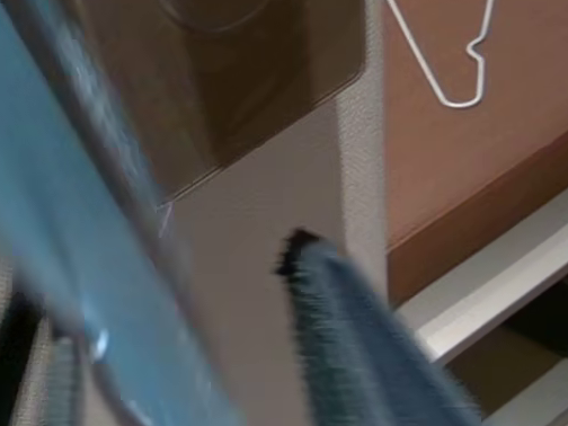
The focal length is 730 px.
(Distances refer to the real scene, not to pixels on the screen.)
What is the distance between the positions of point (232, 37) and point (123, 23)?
1.08 inches

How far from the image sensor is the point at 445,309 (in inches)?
26.00

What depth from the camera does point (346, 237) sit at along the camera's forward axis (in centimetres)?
27.2

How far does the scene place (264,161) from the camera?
219 millimetres

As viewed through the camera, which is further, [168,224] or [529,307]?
[529,307]

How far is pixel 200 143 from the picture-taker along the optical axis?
0.571 ft

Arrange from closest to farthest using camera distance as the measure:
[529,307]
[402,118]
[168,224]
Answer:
[168,224] → [402,118] → [529,307]

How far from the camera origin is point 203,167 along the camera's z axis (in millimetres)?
179

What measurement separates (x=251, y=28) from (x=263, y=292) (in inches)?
4.30

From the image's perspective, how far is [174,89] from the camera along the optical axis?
0.16 meters

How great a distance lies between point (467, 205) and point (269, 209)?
42.9cm

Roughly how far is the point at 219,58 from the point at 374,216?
128mm

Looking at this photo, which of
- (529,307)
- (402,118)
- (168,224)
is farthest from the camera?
(529,307)

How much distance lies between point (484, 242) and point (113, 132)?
0.57 m

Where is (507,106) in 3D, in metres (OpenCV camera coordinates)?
(0.184, -0.089, 0.696)

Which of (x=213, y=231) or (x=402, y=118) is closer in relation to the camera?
(x=213, y=231)

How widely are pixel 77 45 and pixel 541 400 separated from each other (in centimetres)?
95.7

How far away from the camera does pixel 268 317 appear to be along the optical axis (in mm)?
262

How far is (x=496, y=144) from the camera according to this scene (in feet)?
2.18

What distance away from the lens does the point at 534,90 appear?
707mm

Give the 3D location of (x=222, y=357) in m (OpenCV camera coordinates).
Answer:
(-0.022, 0.050, 0.254)

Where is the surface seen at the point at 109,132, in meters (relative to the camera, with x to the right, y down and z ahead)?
(-0.038, -0.018, 0.156)
